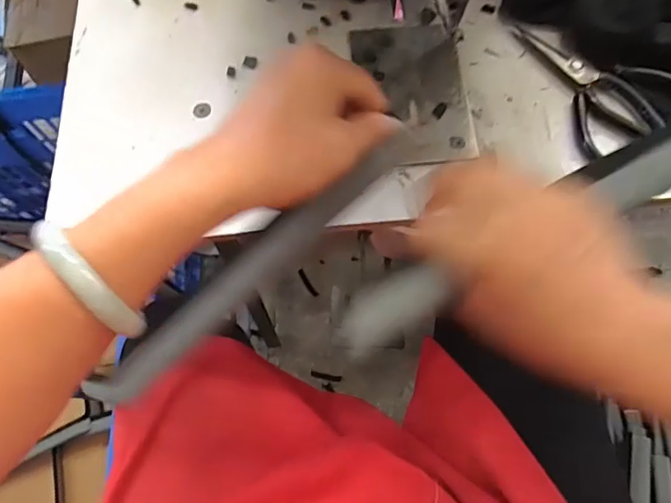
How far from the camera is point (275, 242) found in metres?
0.33

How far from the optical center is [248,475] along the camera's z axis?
412mm

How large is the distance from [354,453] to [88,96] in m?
0.39

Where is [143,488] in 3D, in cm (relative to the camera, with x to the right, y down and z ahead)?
(-16.6, 20.5, 41.4)

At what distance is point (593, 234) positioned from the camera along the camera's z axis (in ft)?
0.77

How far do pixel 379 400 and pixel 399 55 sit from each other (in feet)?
2.33

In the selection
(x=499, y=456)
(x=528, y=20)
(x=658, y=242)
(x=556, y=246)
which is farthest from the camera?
(x=658, y=242)

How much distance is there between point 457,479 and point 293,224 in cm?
24.8

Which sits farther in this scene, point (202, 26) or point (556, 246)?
point (202, 26)

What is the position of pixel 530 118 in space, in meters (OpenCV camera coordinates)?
(0.159, -0.109, 0.400)

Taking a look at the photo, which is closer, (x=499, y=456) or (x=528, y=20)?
(x=499, y=456)

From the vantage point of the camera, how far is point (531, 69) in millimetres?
416

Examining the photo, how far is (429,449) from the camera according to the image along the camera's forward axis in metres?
0.42

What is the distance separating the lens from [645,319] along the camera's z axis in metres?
0.22

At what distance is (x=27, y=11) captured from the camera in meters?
0.92

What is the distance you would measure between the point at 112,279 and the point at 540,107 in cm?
35.4

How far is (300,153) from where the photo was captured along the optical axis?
242 mm

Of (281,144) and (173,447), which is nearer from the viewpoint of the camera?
(281,144)

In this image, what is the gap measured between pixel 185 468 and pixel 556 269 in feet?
1.14

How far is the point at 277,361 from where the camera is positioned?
1015 mm

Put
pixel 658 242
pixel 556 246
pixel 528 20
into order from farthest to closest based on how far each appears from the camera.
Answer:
pixel 658 242
pixel 528 20
pixel 556 246

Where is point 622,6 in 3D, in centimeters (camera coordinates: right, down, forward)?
(22.8, -19.5, 39.1)

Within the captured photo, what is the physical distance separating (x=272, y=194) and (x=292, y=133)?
1.28 inches
